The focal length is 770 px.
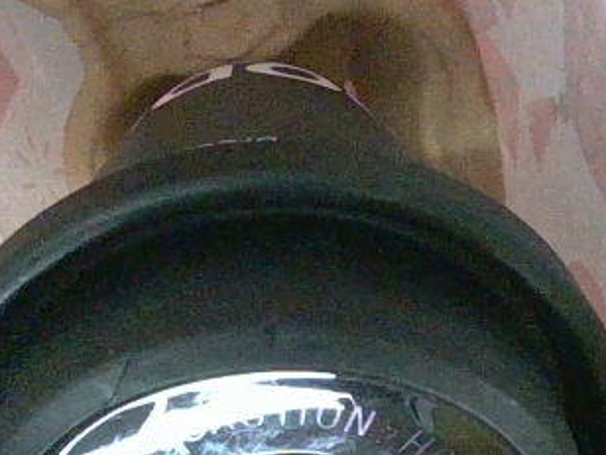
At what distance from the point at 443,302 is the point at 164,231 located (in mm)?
29

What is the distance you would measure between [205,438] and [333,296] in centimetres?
1.7

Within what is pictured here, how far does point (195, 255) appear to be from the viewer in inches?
3.00

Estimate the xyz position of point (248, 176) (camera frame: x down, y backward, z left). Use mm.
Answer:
(-5, -77, 5)

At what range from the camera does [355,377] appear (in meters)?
0.066

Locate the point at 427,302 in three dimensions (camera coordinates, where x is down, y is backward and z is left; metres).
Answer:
(0.007, -0.075, -0.012)

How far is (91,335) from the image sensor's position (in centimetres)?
7.1

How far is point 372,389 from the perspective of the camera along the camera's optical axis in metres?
0.067

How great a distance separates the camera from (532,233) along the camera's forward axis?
0.083 meters

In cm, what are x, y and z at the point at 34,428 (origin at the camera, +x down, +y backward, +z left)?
(1.8, -6.8, 2.5)

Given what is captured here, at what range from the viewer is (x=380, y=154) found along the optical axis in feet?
0.269

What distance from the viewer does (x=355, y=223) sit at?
80mm

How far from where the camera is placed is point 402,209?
7.8cm

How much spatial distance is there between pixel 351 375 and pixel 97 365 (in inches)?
0.89

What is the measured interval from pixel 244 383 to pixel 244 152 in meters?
0.026

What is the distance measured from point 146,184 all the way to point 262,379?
2.5 centimetres

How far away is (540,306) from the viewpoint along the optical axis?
0.274ft
